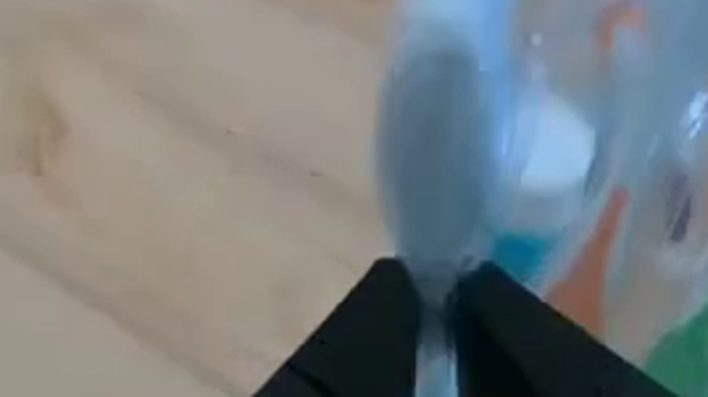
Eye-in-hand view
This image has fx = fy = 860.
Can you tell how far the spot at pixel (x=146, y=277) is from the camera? 27.3 centimeters
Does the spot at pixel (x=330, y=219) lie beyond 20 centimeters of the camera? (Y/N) Y
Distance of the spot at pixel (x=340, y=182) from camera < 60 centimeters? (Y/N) Y
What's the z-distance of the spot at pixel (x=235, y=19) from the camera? 32.2 centimeters
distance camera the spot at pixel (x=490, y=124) 10.2 centimeters
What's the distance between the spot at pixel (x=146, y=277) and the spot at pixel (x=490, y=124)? 19.3 centimeters
